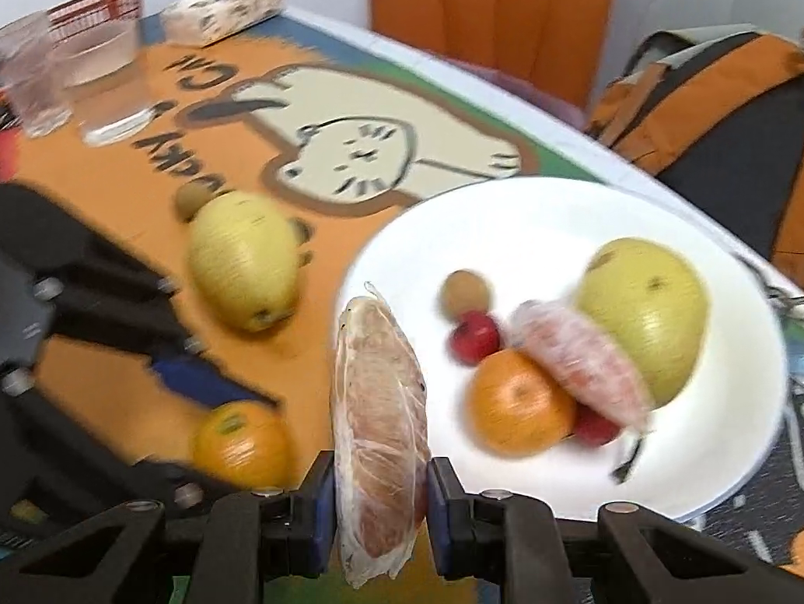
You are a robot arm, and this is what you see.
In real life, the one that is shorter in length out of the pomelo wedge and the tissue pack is the pomelo wedge.
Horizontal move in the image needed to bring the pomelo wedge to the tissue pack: left.
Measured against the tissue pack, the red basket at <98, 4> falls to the left in the image.
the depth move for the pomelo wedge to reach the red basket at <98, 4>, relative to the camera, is farther
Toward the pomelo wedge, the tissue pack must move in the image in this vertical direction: down.
